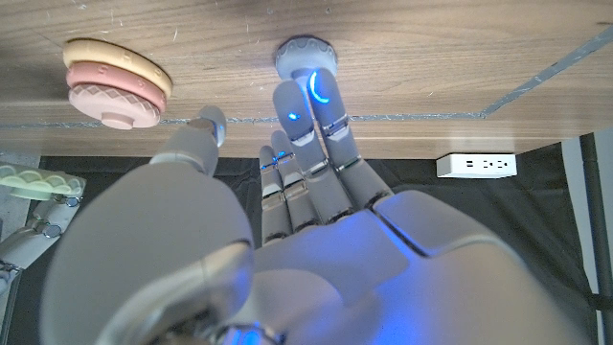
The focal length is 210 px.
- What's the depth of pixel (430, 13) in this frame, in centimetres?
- 16.1cm
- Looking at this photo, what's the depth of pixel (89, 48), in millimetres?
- 196mm
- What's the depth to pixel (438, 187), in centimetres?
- 55.9cm
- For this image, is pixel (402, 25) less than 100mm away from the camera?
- no
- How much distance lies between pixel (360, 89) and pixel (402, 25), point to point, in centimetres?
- 9.2cm
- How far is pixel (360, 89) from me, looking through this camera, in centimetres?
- 26.2cm
